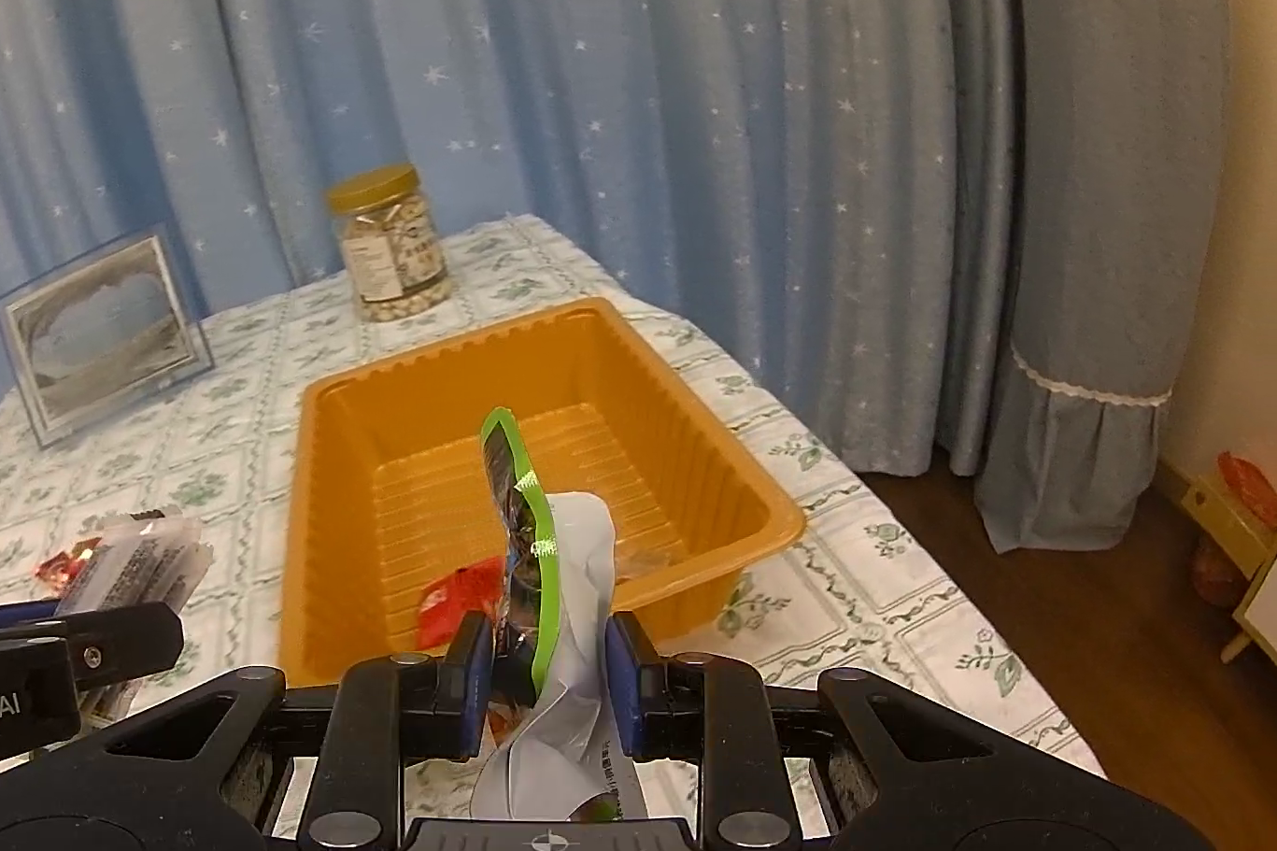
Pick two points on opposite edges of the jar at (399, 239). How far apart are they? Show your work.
Real span ≈ 9.3 cm
Opposite edges: (343, 256), (435, 229)
Apparent span = sqrt((435 - 343)^2 + (256 - 229)^2) = 96 px
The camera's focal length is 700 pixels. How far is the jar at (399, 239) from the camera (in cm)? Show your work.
Distance from the camera = focal length * real span / apparent span = 700 * 9.3 / 96 = 67.8 cm
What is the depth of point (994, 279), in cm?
107.5
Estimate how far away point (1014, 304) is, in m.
1.091
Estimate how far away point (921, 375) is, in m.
1.247
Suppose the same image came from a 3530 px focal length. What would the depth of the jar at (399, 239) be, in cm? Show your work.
Distance from the camera = focal length * real span / apparent span = 3530 * 9.3 / 96 = 342.0 cm
